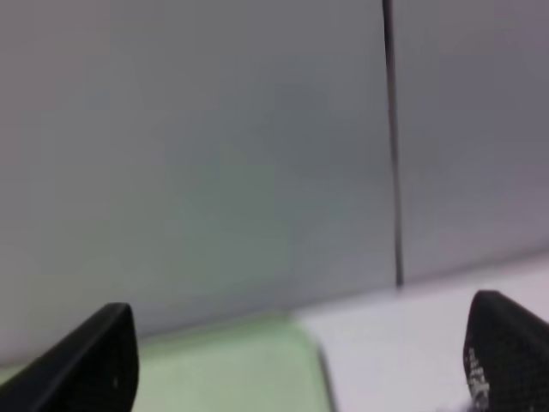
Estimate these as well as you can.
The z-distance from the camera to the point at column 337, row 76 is 311 mm.
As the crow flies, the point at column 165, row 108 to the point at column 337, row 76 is 104 mm.
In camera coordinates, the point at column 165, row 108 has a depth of 312 mm.
